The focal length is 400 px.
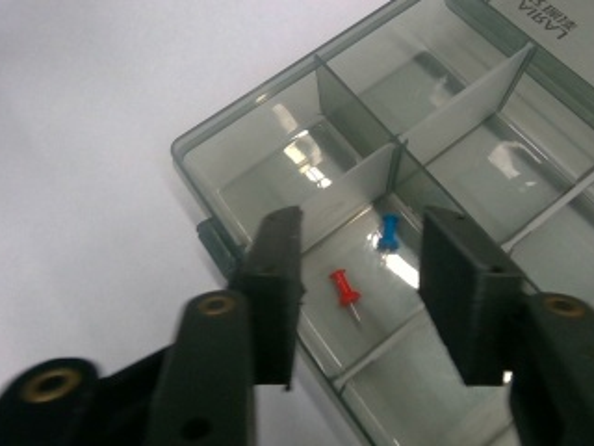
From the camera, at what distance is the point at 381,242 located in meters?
0.163

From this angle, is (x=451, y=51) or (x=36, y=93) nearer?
(x=451, y=51)

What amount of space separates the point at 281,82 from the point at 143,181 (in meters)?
0.082

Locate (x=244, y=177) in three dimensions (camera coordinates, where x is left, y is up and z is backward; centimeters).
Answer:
(2.3, 2.0, -18.1)

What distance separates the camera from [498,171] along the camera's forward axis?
0.167 m

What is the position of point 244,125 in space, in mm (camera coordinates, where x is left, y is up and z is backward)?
(20, 37, -154)

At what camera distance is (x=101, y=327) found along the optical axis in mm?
168

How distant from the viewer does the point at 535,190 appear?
162 millimetres

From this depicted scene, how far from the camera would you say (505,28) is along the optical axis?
0.487ft

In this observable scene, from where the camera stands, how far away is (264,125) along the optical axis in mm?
162

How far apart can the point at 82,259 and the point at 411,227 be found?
141 mm

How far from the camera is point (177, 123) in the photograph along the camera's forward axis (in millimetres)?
197

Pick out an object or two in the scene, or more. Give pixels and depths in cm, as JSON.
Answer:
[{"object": "red push pin", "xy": [346, 288], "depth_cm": 15.7}, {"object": "blue push pin", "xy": [387, 229], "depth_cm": 16.4}]

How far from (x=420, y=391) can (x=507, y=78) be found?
0.122m

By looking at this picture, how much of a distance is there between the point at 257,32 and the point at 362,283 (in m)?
0.140

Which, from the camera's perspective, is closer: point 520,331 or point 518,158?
point 520,331

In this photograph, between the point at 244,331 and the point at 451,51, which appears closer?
the point at 244,331

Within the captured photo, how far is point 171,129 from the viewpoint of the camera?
0.644ft
